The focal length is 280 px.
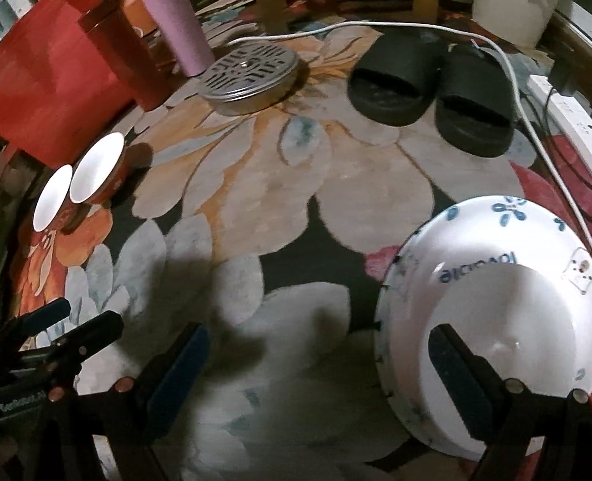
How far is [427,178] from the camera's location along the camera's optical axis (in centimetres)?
23.9

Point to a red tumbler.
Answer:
(117, 53)

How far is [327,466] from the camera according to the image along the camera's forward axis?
0.163 meters

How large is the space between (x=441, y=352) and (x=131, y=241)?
32.1cm

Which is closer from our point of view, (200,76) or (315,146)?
(315,146)

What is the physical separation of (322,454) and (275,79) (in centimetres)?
38.1

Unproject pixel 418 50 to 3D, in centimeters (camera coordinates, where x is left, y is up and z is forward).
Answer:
(-13.7, 22.6, 24.2)

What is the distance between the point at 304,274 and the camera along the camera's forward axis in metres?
0.228

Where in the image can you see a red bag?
(37,85)

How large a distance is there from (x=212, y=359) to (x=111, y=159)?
31.1 cm

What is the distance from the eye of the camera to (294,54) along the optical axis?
0.303 metres

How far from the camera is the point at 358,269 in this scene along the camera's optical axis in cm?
22.0

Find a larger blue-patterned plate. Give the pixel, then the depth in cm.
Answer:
(511,220), 16.5 cm

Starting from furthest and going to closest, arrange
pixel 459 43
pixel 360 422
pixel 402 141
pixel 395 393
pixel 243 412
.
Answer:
pixel 459 43 > pixel 402 141 > pixel 243 412 > pixel 360 422 > pixel 395 393

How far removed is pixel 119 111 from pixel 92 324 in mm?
461

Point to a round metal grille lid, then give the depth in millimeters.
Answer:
[252, 76], 295 millimeters

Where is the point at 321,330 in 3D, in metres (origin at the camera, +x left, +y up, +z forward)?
(-0.019, -0.071, 0.208)

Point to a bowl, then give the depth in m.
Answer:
(97, 175), 0.323 m

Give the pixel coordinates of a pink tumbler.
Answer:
[176,17]

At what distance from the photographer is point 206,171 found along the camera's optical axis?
11.64 inches

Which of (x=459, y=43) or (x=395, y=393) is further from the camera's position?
(x=459, y=43)

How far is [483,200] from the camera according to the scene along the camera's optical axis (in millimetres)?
163

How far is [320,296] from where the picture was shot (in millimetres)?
218
